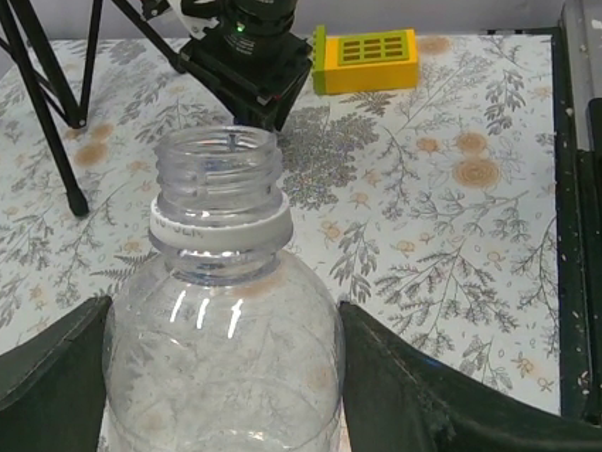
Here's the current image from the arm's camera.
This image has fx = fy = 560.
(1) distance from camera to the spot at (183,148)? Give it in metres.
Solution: 0.108 m
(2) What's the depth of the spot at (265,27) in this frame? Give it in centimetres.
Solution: 45.4 cm
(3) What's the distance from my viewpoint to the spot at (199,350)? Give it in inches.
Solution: 4.5 in
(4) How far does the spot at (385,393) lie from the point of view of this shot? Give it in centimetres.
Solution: 10.2 cm
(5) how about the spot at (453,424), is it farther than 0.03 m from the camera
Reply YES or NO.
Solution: YES
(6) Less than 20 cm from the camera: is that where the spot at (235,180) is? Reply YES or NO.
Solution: YES
